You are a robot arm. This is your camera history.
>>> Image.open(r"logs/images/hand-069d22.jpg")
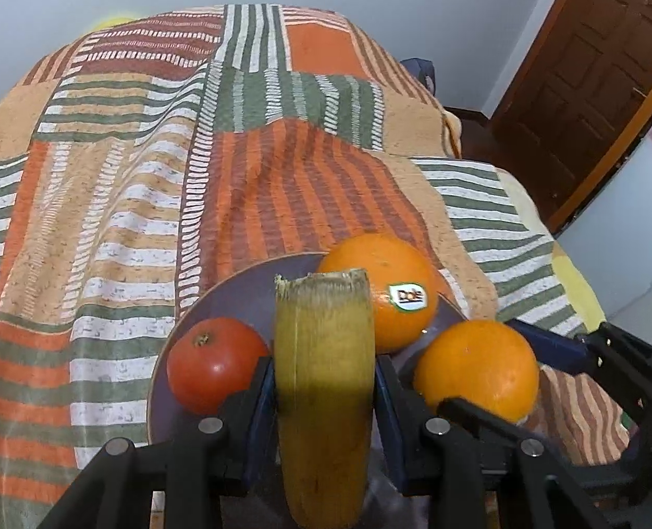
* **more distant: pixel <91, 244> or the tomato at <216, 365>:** pixel <91, 244>
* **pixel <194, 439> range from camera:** 0.07 metres
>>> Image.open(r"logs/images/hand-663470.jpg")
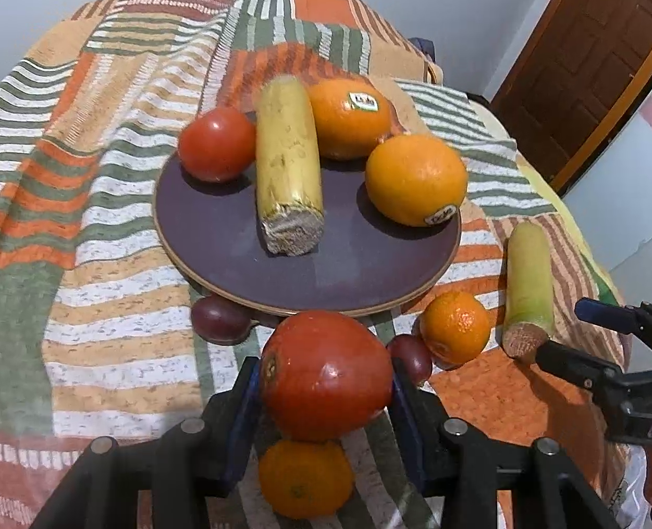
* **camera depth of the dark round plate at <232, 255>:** 0.16 metres
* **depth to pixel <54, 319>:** 0.12 metres
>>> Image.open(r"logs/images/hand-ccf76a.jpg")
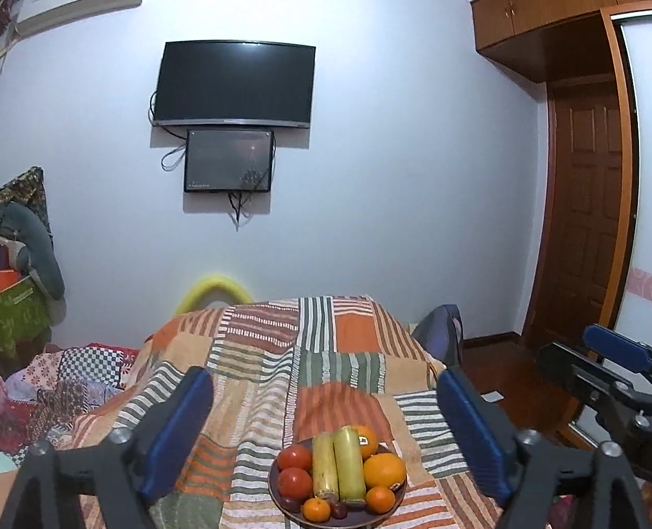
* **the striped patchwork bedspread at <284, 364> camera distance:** 0.66 metres
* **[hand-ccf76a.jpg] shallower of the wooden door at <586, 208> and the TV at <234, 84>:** the TV
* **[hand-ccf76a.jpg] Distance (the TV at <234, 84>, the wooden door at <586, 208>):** 2.16 metres
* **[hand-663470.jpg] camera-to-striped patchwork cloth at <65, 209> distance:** 0.16 metres
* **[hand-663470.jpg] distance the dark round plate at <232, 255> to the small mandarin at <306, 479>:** 0.12 metres
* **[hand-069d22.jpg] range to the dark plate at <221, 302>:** 0.17 metres
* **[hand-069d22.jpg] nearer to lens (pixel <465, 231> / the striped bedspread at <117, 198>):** the striped bedspread at <117, 198>
